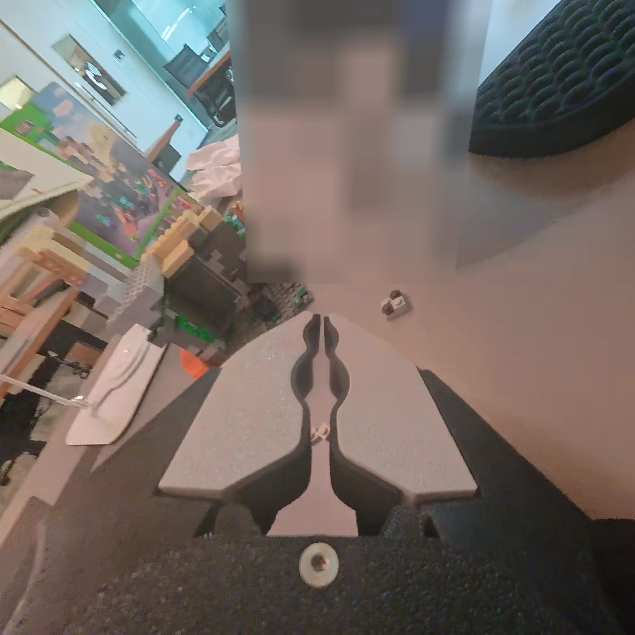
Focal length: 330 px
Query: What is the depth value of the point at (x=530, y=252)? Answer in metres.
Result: 0.18 m
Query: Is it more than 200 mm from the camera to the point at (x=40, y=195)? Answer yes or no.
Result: yes
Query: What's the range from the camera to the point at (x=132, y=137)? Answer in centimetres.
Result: 503 cm
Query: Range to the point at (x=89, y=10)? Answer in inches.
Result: 189 in
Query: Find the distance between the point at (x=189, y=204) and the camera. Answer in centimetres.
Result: 65 cm
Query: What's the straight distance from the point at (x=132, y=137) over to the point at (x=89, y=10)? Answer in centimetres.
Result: 158 cm
